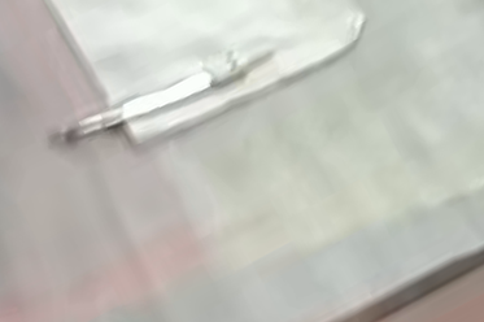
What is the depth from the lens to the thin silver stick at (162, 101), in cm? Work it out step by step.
Edges: (55, 143), (272, 48)
True size across the view: about 12.8 cm
Size in pixels = sqrt((272 - 55)^2 + (143 - 48)^2) = 237 px
Focal length: about 860 px
Depth = focal length * true size / size in pixels = 860 * 12.8 / 237 = 46.4 cm
